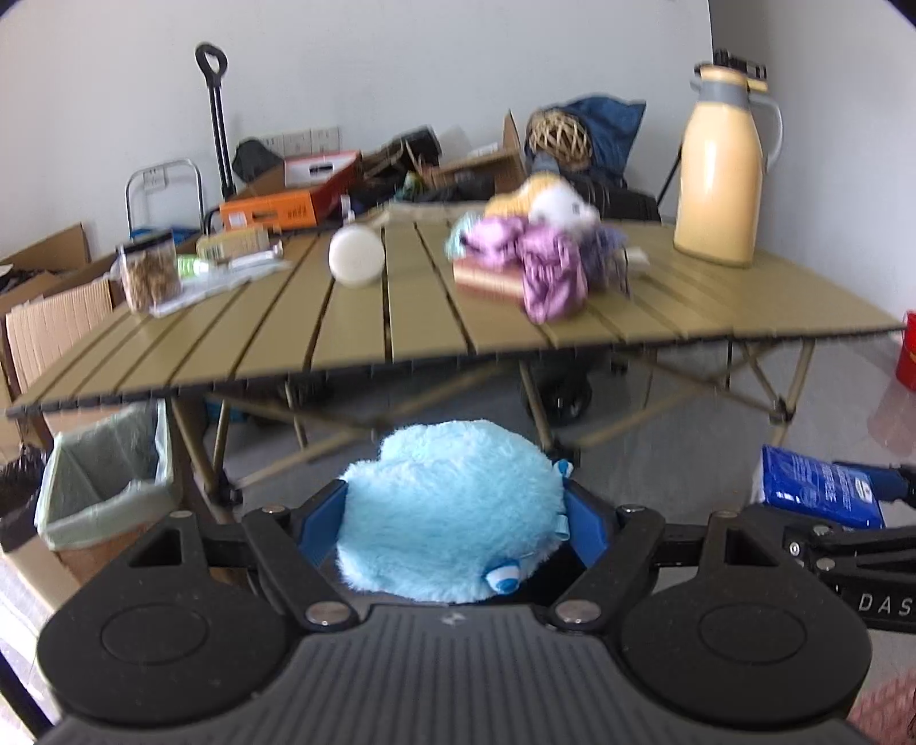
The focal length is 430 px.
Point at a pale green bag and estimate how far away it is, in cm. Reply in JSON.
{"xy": [106, 476], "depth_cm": 51.1}
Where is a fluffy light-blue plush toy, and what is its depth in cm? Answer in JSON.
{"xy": [447, 505], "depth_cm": 12.3}
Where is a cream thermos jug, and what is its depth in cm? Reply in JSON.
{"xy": [722, 172], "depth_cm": 48.6}
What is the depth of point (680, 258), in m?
0.563
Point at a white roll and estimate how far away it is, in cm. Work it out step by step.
Location: (355, 255)
Opposite edges: (328, 255), (385, 255)
Size in pixels = 385 − 328 = 57 px
Actual size ≈ 6.1 cm
Depth = focal length × actual size / size in pixels = 430 × 6.1 / 57 = 46.0 cm
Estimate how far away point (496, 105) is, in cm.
113.3
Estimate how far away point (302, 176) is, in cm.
99.7
